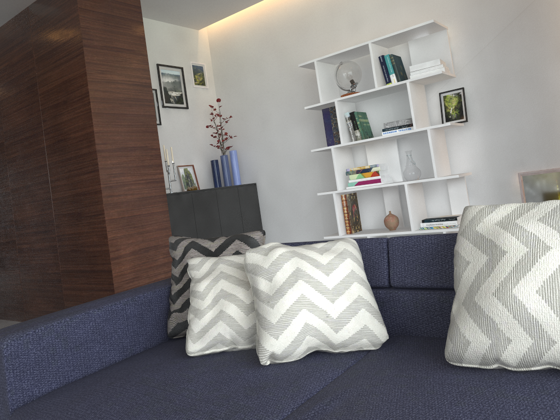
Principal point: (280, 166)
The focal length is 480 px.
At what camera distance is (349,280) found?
5.00 ft

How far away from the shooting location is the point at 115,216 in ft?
11.2

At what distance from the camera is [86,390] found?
1.42m

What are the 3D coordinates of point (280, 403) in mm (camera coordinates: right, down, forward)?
(1, 579, 1184)

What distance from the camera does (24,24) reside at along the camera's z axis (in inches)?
153

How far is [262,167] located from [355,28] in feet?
5.11

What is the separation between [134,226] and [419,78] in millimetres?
2293

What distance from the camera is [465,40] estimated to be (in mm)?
3477

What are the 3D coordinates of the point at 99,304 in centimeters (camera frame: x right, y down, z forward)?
(-65, 49, 173)

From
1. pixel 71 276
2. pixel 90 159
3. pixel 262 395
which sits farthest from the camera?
pixel 71 276

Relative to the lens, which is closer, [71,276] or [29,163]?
[71,276]

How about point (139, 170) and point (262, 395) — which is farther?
point (139, 170)

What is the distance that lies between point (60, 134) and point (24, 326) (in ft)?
7.82

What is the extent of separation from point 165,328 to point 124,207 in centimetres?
174

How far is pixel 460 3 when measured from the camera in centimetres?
349

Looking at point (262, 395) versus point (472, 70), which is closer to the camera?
point (262, 395)

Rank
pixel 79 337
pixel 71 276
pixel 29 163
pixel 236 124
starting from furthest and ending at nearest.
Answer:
pixel 236 124 → pixel 29 163 → pixel 71 276 → pixel 79 337

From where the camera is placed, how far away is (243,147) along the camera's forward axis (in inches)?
190

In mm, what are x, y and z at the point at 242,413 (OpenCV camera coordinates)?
(-89, 588, 1151)

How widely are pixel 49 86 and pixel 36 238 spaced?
1.26 meters

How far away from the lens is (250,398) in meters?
1.22

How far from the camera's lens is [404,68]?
3.71m

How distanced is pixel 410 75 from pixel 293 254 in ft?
7.53
